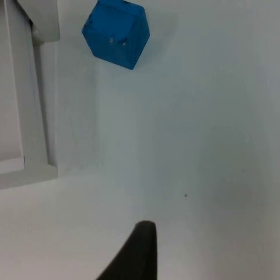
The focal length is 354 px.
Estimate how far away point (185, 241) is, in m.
0.338
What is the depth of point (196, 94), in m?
0.384
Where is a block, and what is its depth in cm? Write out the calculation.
Location: (115, 34)
Edge pixels: (87, 19), (146, 42)
Apparent size = √((146 − 87)² + (42 − 19)²) = 63 px
Actual size ≈ 6.9 cm
Depth = focal length × actual size ÷ apparent size = 354 × 6.9 ÷ 63 = 38.8 cm
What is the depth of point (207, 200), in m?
0.348
